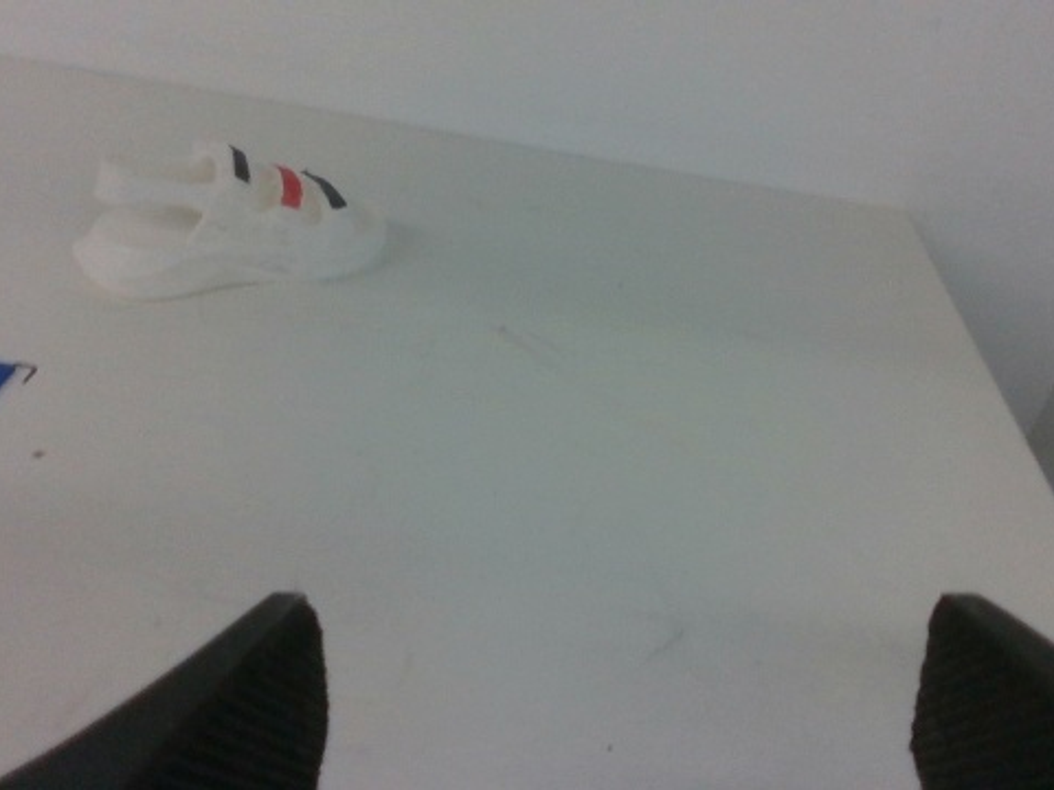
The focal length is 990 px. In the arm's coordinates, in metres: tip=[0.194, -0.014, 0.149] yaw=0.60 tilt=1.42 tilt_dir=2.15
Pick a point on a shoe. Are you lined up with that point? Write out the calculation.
Shoe: pixel (225, 220)
Going straight down, the gripper lands: below the image
Error right in the image ~ -0.145 m
Error up in the image ~ 0.304 m
Image right, in the arm's axes = (cos(yaw), sin(yaw)) = (cos(0.60), sin(0.60)) = (0.825, 0.565)
Image up, in the arm's axes = (-sin(yaw), cos(yaw)) = (-0.565, 0.825)
Move = error right * image right + error up * image up = -0.145 * (0.825, 0.565) + 0.304 * (-0.565, 0.825) = (-0.291, 0.169) m
Goal = tip + move = (0.194, -0.014) + (-0.291, 0.169) = (-0.097, 0.155) m
Distance to move = sqrt((-0.291)**2 + 0.169**2) = 0.337 m
Lined up (within 0.02 m)? 0.337 >= 0.02, so no
